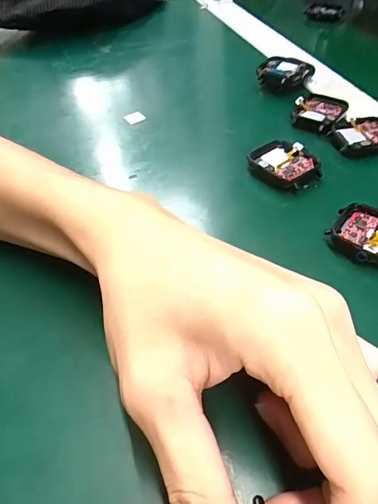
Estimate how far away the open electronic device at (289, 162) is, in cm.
27.8
